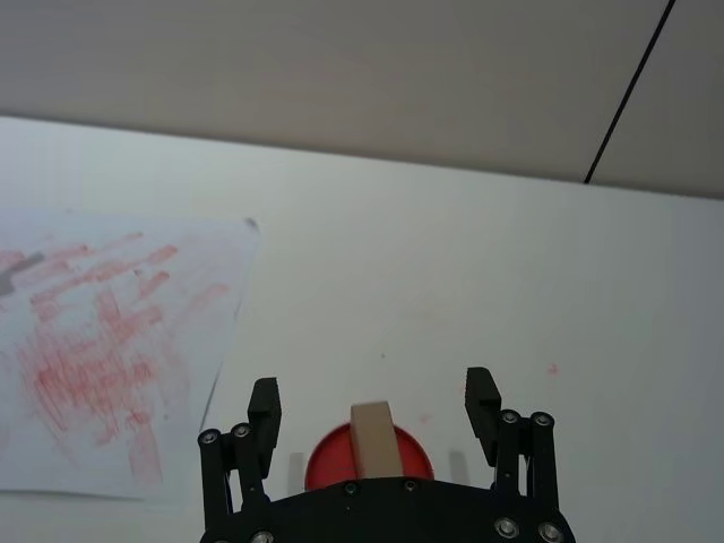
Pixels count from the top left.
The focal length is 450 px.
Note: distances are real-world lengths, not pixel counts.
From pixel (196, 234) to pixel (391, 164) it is 19 centimeters.
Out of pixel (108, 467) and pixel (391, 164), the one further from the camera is pixel (391, 164).
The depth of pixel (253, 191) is 37 centimeters.
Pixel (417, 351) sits 28 centimeters from the camera.
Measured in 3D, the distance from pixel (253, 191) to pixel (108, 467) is 22 centimeters.
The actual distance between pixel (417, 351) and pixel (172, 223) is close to 21 centimeters.
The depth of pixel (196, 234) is 33 centimeters.
